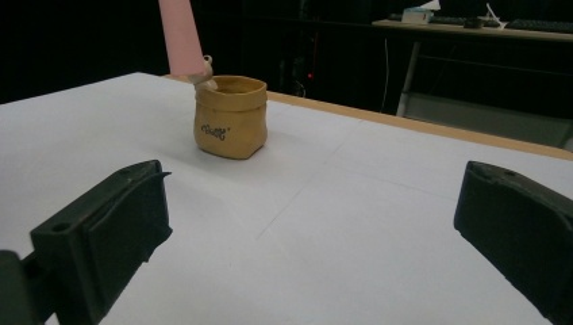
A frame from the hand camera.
<question>What depth does the camera see the pink handle near (181, 37) at?</question>
<answer>24.4cm</answer>
<question>The pot near (230, 117) — how wide is it in reality?</question>
<answer>7.7cm</answer>
<question>Depth to the pot near (230, 117), please.</question>
<answer>30.2cm</answer>
